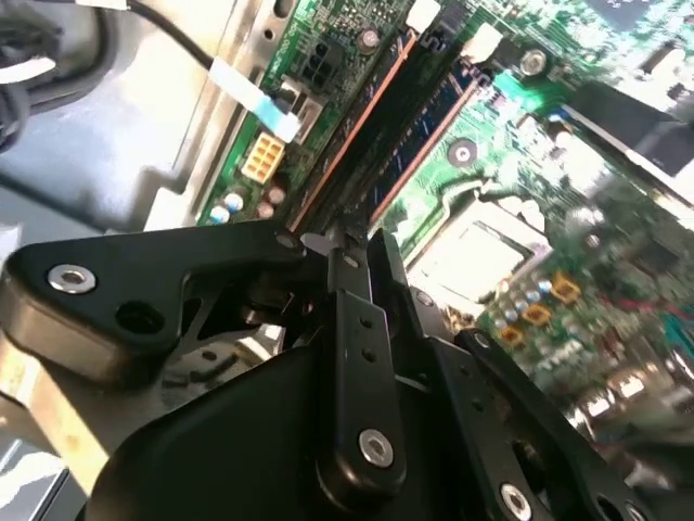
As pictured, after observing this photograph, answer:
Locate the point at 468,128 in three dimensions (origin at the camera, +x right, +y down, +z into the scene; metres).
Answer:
(0.047, -0.050, 0.165)

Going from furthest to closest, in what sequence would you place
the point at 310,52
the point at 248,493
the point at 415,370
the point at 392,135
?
the point at 392,135 > the point at 310,52 > the point at 415,370 > the point at 248,493

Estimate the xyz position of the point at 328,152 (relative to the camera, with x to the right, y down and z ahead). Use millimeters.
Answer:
(-7, -40, 162)

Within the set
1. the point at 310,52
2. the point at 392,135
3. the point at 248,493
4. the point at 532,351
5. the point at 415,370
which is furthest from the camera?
the point at 532,351

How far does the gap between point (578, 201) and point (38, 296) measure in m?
0.19

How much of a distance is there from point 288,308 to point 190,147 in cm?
11.6

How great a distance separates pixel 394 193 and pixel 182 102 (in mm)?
104

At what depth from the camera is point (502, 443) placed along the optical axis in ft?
0.25

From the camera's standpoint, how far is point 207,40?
0.548 ft

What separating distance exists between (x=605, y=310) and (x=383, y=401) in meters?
0.19

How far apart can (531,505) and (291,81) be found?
144 mm

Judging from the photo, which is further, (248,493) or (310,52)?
(310,52)

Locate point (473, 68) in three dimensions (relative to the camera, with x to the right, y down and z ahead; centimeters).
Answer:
(4.1, -6.1, 13.7)

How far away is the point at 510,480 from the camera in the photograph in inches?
2.65

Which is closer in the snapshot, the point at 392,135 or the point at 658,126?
the point at 658,126

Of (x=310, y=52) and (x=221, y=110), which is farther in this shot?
(x=221, y=110)

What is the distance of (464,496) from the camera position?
0.214 feet

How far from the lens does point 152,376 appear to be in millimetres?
68

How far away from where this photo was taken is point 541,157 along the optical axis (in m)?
0.17

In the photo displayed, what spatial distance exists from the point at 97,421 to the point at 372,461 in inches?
1.57

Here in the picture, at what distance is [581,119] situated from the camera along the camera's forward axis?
0.12 m

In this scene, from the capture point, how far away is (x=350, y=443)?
6.1 cm

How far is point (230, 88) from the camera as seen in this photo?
147mm
